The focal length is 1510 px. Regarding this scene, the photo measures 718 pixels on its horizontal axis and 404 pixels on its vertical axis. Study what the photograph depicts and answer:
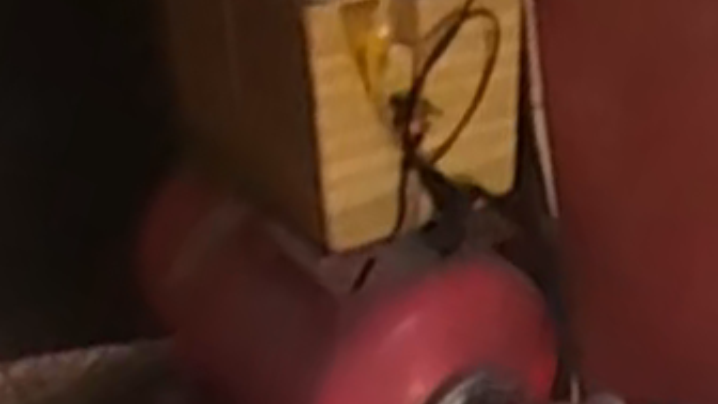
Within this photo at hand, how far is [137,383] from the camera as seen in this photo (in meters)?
2.228

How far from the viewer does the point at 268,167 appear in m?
1.727

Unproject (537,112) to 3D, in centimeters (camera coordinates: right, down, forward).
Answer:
(18.6, -9.4, 157.6)

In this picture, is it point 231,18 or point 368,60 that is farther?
point 231,18

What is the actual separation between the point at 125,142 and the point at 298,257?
0.992 m

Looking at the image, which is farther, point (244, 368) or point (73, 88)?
point (73, 88)

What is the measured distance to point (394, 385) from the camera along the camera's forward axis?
1580 millimetres

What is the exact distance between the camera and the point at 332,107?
1459mm

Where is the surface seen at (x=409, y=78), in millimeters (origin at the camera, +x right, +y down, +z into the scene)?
(49, -120, 1469)

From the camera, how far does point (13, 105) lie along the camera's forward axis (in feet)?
7.756

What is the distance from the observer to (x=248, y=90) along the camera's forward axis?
5.471 feet

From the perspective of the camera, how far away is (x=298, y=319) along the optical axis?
5.111ft

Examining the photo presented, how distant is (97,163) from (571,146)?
112.3cm

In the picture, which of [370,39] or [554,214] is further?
[554,214]

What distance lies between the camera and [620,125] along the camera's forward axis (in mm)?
1531

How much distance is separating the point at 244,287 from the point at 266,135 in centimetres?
17.3

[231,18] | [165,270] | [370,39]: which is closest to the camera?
[370,39]

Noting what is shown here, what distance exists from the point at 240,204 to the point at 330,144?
0.349 m

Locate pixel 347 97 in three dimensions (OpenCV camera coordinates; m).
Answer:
(-0.011, -0.101, 1.461)

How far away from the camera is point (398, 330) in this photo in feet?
5.127

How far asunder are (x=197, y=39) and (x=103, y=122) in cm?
80.7

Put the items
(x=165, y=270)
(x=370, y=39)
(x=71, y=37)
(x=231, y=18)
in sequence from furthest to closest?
(x=71, y=37) → (x=165, y=270) → (x=231, y=18) → (x=370, y=39)

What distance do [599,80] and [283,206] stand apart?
0.404 metres
